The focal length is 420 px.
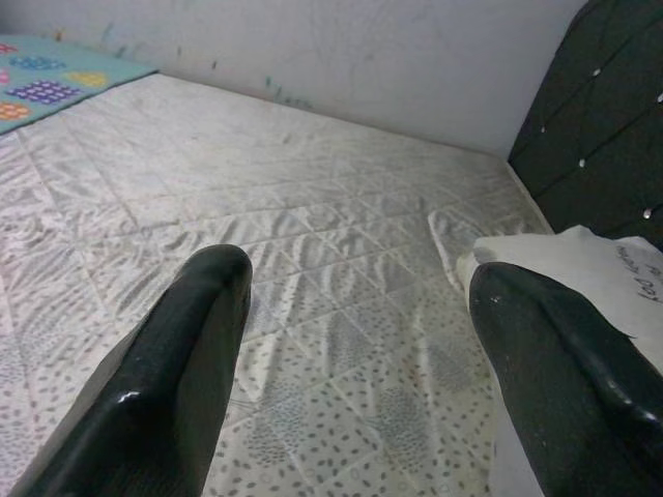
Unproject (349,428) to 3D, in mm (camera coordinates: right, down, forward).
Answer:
(14, 204, 480)

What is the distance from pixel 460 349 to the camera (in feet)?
2.09

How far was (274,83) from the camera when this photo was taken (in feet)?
4.46

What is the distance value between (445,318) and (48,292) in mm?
574

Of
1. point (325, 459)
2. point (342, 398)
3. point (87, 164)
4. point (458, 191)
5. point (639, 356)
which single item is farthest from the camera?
point (458, 191)

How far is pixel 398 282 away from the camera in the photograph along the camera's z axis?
0.73m

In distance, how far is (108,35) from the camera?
1321 mm

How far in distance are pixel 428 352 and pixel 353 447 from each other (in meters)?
0.20

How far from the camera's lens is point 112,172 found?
2.664ft

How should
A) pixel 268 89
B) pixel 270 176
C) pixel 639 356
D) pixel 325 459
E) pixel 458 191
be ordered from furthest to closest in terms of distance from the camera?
1. pixel 268 89
2. pixel 458 191
3. pixel 270 176
4. pixel 325 459
5. pixel 639 356

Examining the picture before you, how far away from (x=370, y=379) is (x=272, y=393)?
129 mm

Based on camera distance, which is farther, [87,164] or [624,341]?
[87,164]

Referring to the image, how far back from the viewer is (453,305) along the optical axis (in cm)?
71.6

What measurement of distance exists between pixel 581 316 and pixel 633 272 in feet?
2.09

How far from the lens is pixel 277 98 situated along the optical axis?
4.531ft

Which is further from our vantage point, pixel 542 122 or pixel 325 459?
pixel 542 122

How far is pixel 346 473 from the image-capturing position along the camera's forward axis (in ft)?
1.43

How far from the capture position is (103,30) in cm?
131.4

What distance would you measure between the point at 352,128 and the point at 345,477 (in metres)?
1.09

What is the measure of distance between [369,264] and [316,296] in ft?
0.47

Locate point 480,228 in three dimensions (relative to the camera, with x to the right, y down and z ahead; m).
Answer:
(0.328, -0.049, 0.967)

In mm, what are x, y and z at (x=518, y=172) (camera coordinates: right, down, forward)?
(551, -235, 1276)
